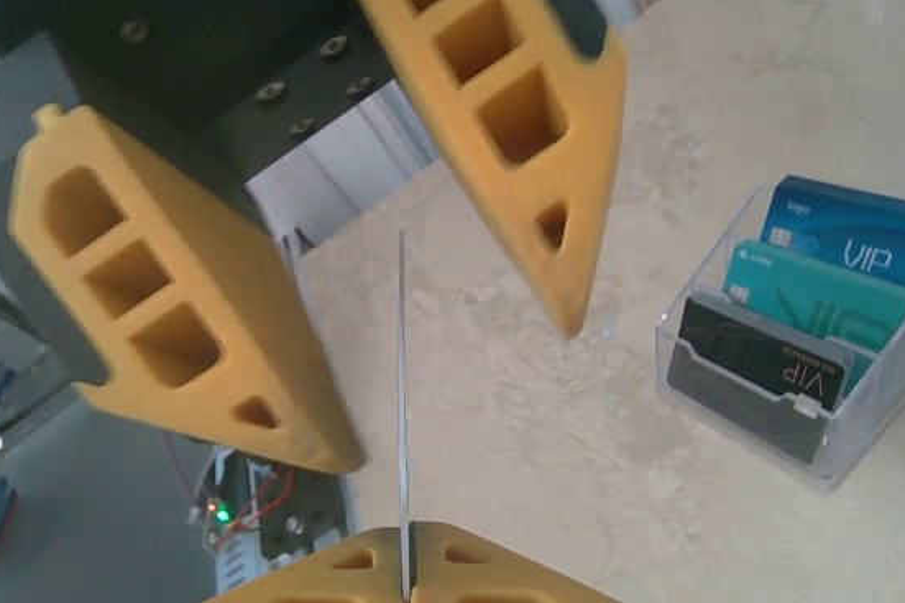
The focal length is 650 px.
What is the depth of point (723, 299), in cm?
34.3
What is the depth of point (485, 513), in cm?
40.3
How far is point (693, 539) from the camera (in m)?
0.327
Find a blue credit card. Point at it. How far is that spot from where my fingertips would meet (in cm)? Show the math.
Where the fingertips would meet: at (413, 556), depth ≈ 9.4 cm
Blue credit card: at (877, 235), depth ≈ 30.4 cm
Forward = object depth - fingertip depth = 30.4 - 9.4 = 21.0 cm
Right of the fingertips ≈ 22.2 cm
Down from the fingertips ≈ -7.5 cm
Distance = sqrt(forward^2 + right^2 + down^2) = sqrt(21.0^2 + 22.2^2 + (-7.5)^2) = 31.5 cm
